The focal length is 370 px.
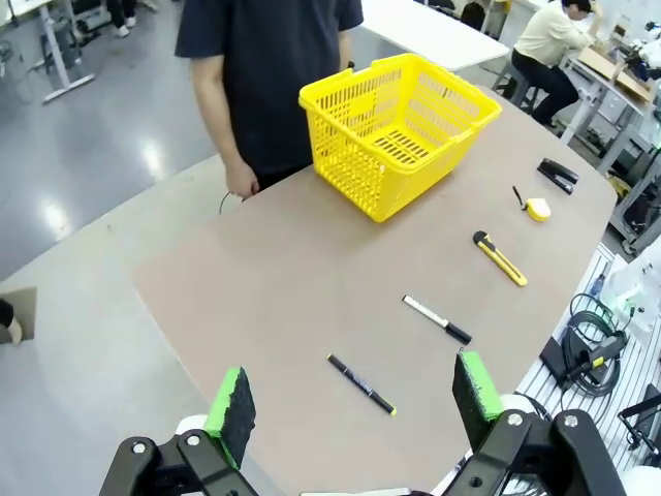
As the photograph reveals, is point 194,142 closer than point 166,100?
Yes

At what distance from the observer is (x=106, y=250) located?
5.235 feet

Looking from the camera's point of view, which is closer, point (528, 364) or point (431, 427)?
point (431, 427)

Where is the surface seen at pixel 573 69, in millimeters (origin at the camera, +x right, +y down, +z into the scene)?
(2242, -1667, 2613)

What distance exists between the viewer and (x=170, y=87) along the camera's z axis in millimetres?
2447

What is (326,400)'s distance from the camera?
0.52m

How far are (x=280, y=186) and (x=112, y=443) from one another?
1.21m

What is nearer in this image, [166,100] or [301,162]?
[301,162]

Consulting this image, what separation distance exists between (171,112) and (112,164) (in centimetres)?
59.0

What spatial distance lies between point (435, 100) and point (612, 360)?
802mm

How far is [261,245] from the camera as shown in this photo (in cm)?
65.4

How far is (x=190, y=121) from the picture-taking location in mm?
2237

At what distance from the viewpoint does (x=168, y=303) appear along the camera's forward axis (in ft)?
1.88

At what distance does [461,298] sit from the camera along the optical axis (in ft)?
2.10

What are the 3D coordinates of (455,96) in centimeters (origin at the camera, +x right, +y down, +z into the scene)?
(27.2, -33.2, 72.4)

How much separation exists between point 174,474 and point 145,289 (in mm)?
564

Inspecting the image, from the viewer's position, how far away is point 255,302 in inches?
23.40
